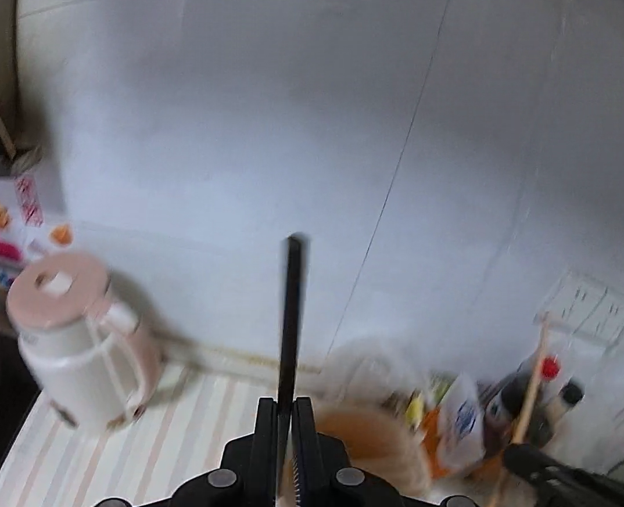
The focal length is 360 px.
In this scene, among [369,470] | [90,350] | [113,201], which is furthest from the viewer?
[113,201]

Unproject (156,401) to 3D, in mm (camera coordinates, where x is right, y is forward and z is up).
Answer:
(-238, 470, -219)

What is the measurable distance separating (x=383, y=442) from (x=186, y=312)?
1.083 feet

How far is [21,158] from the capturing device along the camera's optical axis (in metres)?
0.281

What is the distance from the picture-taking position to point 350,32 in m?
0.270

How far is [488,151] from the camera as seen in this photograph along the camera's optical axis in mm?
317

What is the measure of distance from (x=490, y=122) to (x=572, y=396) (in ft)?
1.115

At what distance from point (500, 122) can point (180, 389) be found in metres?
0.556

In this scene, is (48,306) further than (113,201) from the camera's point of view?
No

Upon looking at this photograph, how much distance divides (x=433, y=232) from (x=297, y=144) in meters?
0.173

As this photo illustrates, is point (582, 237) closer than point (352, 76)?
No

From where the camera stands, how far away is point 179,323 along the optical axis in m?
0.505

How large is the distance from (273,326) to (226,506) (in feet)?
1.409

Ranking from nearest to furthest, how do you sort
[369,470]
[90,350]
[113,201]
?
[369,470] < [90,350] < [113,201]

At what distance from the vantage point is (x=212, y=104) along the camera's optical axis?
318 millimetres

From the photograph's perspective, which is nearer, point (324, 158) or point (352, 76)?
point (352, 76)

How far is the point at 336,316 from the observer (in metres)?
0.466

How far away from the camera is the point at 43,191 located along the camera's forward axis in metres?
0.380

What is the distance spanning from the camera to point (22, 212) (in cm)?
40.0

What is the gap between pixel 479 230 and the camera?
369 mm

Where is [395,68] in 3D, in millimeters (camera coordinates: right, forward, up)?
(77, 286, 169)

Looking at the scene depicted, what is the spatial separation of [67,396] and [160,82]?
376 mm

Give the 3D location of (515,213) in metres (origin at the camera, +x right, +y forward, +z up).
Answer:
(0.225, 0.350, 0.053)
